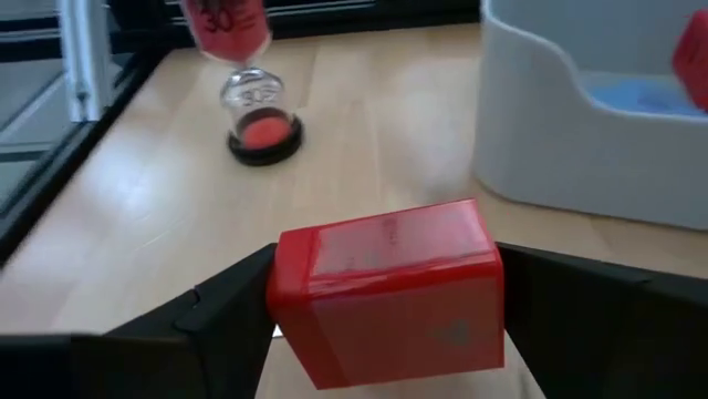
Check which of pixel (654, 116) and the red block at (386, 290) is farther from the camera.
pixel (654, 116)

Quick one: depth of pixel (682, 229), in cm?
~15.3 centimetres

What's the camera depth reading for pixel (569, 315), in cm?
~7.0 centimetres

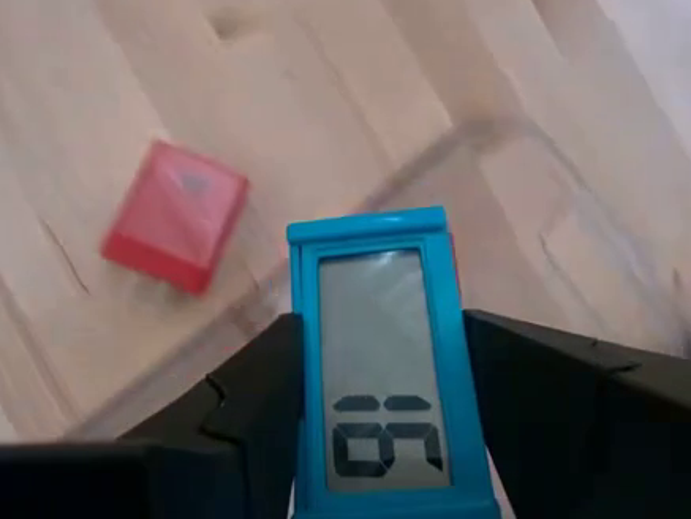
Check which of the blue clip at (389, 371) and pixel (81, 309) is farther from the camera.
pixel (81, 309)

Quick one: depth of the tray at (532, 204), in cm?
~29.8 centimetres

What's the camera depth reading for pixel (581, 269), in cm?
~30.2 centimetres

